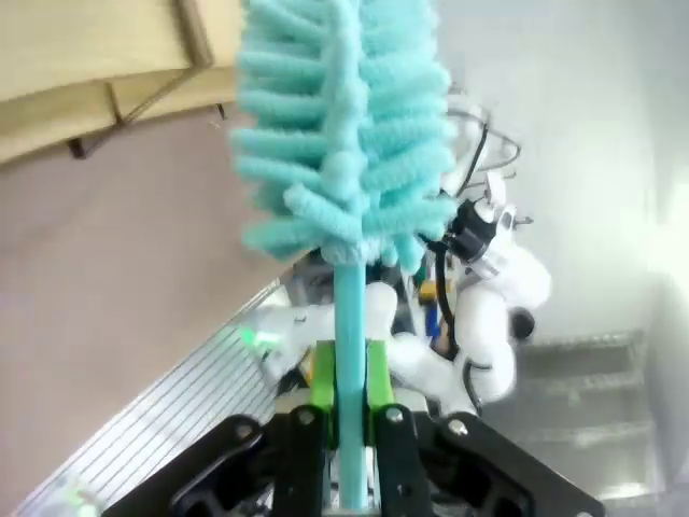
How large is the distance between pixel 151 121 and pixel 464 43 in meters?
3.01

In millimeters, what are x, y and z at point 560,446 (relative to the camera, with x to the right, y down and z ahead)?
(1868, 1579, 2778)

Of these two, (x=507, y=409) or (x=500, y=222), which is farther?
(x=507, y=409)

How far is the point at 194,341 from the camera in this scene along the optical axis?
757 mm

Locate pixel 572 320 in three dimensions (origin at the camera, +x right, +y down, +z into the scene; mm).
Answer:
(2404, 593, 3632)

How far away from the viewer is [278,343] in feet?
3.55

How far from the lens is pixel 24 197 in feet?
1.51

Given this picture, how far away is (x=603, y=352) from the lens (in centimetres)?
350.0

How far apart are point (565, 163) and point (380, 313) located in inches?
113.06

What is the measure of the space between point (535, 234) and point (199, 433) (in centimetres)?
338.9

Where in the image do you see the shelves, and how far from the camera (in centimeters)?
(86, 53), 26.0 centimeters

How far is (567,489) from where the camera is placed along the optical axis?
71 millimetres

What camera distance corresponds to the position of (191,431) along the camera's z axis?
2.852 feet

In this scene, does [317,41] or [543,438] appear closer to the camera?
[317,41]

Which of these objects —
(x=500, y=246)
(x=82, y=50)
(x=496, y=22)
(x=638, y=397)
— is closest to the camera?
(x=82, y=50)

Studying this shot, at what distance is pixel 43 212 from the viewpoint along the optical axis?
49.3 centimetres

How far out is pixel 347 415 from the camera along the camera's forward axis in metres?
0.12

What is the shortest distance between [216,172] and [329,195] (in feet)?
2.72
